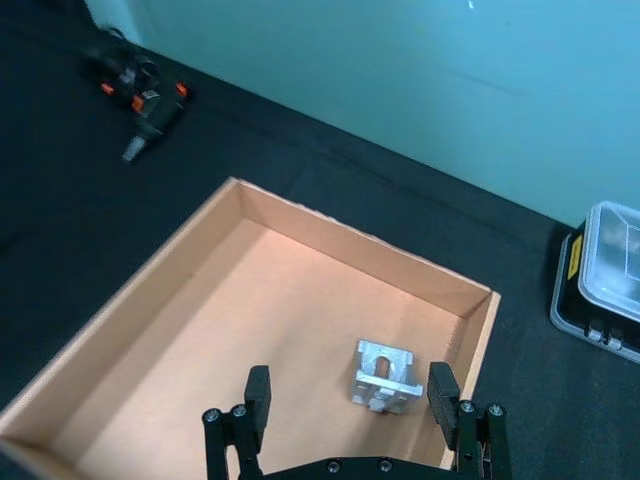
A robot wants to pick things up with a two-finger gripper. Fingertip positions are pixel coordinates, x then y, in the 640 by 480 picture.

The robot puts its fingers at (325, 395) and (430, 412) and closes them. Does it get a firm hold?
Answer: Yes

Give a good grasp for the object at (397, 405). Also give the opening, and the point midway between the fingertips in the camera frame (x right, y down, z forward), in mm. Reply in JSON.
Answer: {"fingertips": [[337, 397], [419, 404]], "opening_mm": 48, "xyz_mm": [34, 93, 226]}

